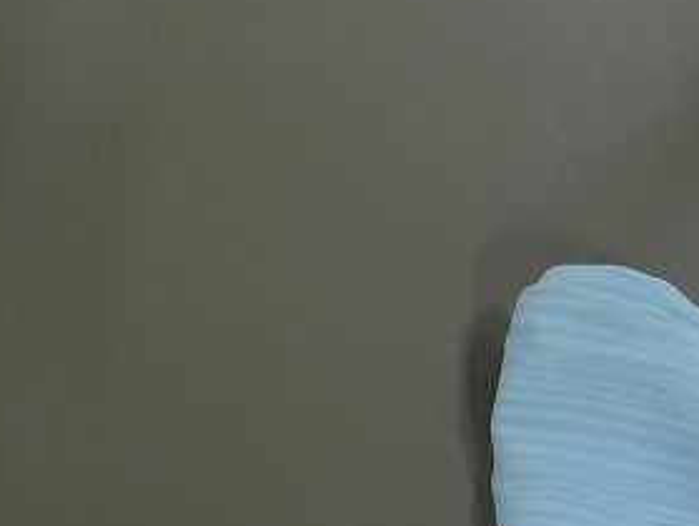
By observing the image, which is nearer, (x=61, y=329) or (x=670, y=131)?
(x=61, y=329)

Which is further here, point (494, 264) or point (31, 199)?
point (494, 264)

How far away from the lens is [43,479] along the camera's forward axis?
0.316m

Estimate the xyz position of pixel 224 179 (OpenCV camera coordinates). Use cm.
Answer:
(-3.9, -2.6, 35.9)

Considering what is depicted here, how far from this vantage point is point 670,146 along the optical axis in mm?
404

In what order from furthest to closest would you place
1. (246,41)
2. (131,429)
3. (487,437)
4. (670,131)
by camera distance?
(670,131) > (246,41) > (487,437) > (131,429)

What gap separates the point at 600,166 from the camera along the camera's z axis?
394 millimetres

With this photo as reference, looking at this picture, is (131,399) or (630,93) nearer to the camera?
(131,399)

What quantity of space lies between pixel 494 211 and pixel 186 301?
0.347 feet

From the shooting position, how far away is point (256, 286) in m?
0.351

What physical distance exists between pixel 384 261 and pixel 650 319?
8.3 cm

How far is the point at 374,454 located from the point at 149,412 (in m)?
0.067

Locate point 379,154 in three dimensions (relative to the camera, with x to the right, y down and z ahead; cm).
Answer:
(1.0, -3.5, 37.6)

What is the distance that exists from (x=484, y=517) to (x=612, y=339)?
0.067 m

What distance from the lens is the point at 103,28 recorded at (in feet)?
1.200

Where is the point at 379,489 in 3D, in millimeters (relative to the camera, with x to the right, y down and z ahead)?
(9, 66, 339)

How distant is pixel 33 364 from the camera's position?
1.071 ft

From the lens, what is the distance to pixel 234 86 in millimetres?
370

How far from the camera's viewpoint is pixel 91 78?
359 millimetres

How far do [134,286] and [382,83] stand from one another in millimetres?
108

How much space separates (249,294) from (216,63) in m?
0.077

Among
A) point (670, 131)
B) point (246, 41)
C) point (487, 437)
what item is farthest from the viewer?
point (670, 131)

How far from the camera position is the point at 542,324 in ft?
1.164
